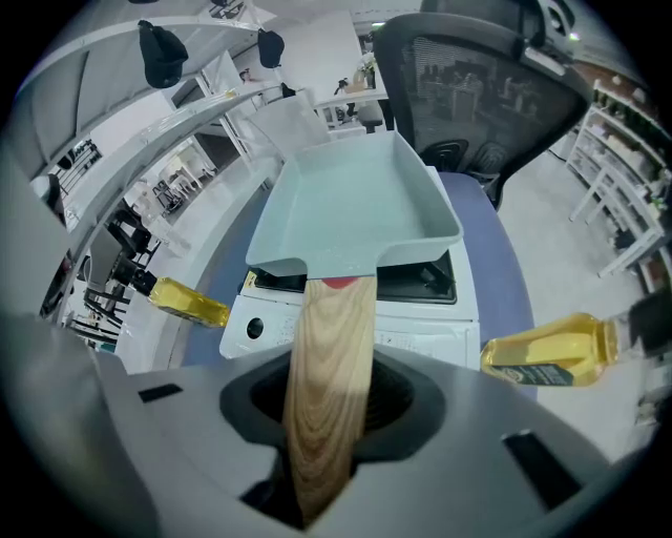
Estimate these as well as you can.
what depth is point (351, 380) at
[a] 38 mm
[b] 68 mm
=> [b]
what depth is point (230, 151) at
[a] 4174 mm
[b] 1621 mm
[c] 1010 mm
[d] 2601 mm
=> [d]
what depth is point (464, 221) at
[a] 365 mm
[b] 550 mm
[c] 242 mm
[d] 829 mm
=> [c]
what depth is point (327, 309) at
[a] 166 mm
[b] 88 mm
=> [b]
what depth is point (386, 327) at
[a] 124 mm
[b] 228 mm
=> [a]
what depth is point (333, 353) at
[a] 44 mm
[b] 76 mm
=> [b]
